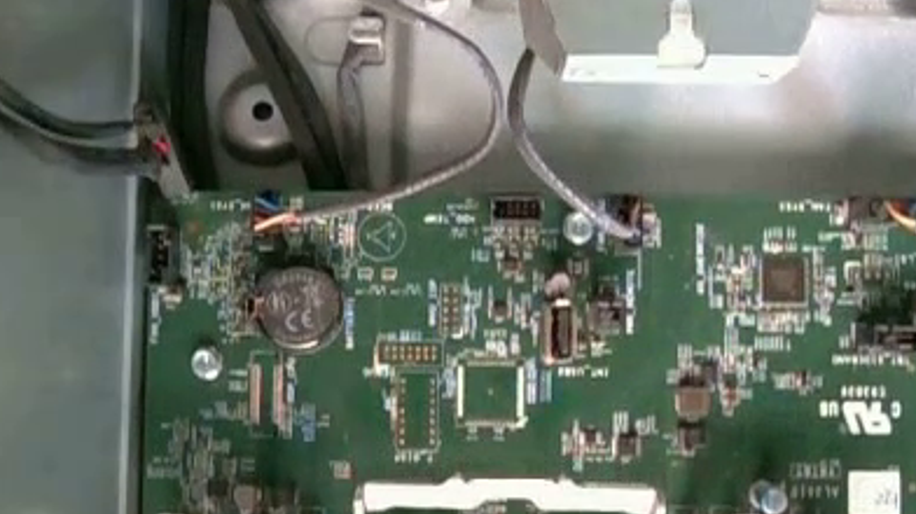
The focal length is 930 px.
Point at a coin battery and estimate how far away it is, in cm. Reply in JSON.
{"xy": [297, 304], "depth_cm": 23.1}
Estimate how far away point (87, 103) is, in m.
0.204
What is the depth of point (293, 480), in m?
0.235
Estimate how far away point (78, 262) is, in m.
0.204
